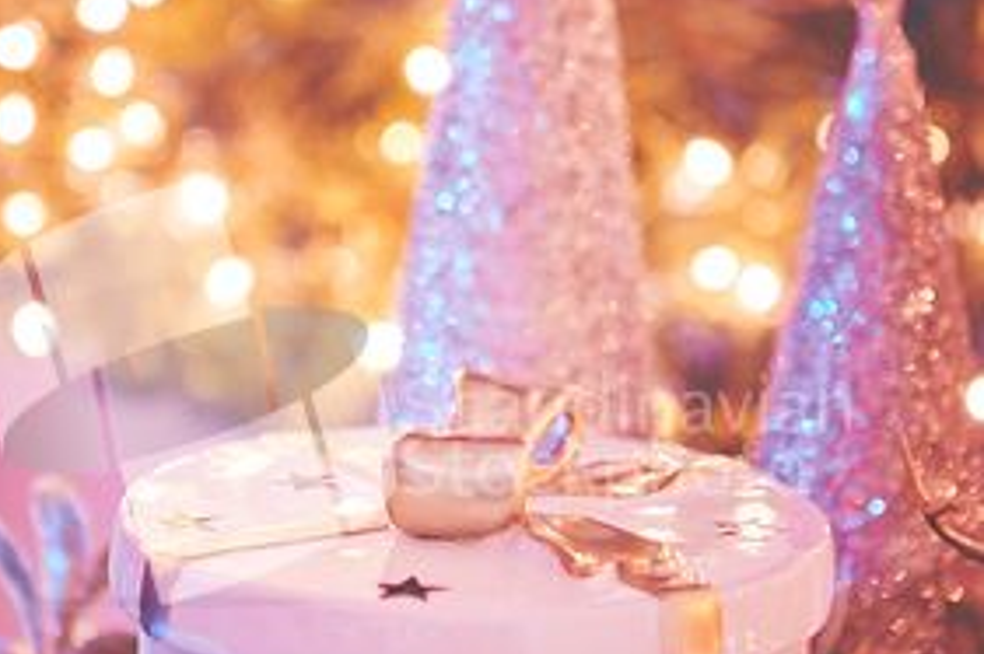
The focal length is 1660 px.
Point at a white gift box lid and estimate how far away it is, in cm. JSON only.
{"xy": [446, 585], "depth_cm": 34.3}
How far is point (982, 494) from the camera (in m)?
0.457
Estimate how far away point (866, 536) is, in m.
0.447
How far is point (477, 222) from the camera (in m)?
0.469
